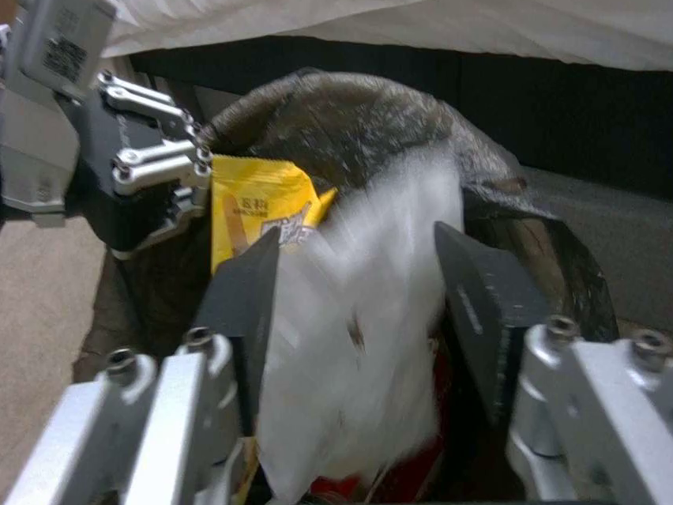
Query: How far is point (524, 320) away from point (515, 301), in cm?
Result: 0.6 centimeters
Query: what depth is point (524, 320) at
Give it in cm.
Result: 8.7 centimeters
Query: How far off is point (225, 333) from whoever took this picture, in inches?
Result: 3.5 inches
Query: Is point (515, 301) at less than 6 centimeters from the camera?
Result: nope
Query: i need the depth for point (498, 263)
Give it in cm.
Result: 10.3 centimeters
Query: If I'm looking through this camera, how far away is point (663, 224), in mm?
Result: 458 millimeters
